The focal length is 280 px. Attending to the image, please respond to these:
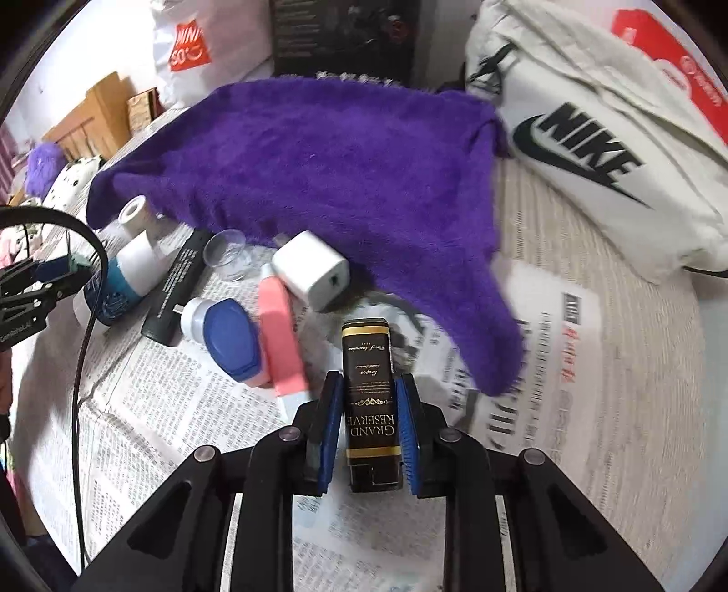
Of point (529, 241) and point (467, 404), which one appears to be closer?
point (467, 404)

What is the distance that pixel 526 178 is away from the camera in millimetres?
218

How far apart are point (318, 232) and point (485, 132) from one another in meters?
0.173

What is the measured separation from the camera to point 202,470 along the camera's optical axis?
0.055m

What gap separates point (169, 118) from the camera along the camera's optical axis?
0.945 feet

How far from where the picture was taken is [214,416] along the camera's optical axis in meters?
0.115

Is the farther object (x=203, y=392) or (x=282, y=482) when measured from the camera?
(x=203, y=392)

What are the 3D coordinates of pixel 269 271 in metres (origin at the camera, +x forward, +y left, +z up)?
(0.147, 0.056, 0.021)

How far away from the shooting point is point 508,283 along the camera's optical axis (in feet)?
0.506

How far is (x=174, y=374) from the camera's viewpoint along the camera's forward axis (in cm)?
12.3

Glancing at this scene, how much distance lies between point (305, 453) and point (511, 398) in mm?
104

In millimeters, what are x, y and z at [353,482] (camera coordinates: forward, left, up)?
(99, 7, -71)

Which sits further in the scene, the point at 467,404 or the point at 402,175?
the point at 402,175

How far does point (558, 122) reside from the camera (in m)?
0.154

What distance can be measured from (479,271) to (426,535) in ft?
0.392

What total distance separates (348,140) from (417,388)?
0.685 feet

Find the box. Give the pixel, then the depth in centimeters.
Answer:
(371,401), 11.1 centimeters

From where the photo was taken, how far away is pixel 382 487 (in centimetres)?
9.8
